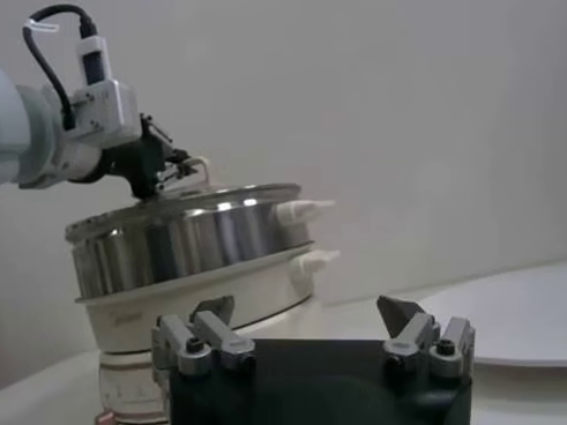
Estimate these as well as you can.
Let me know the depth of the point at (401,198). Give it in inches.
29.5in
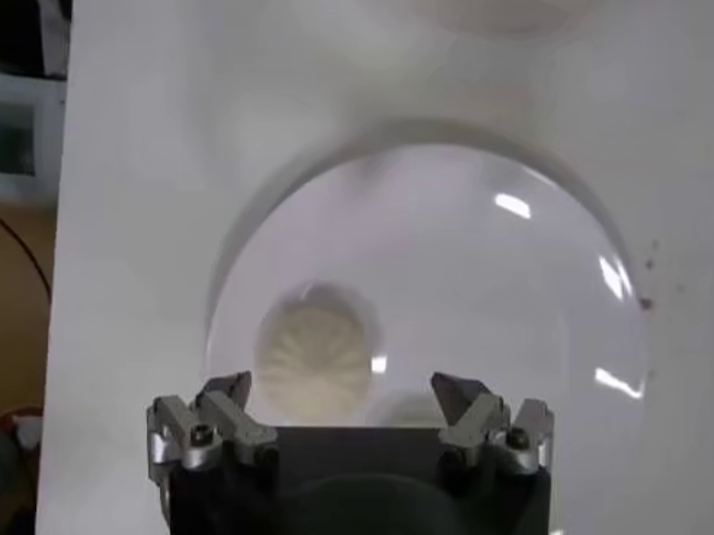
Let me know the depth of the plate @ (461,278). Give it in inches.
13.5in
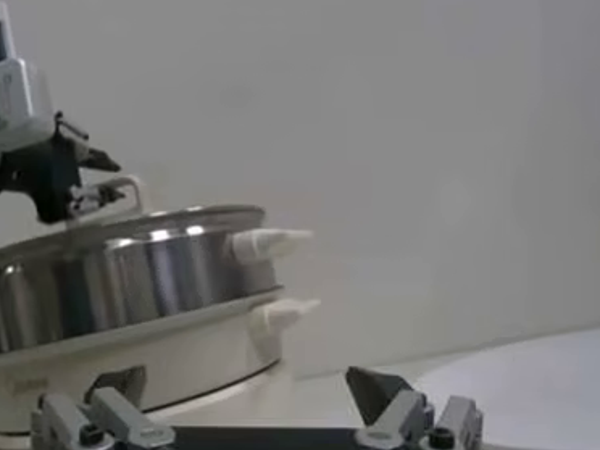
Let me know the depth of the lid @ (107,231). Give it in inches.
14.4in
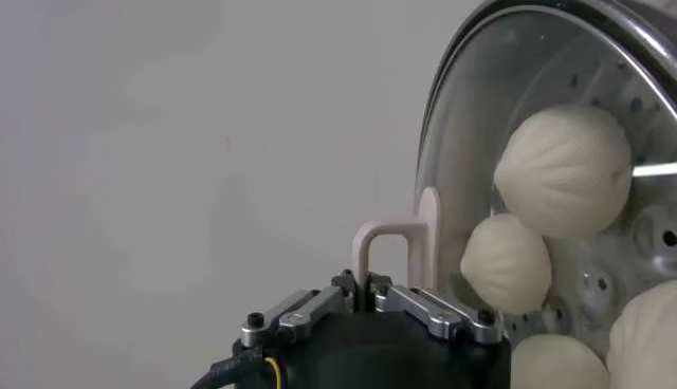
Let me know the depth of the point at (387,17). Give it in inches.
20.8in
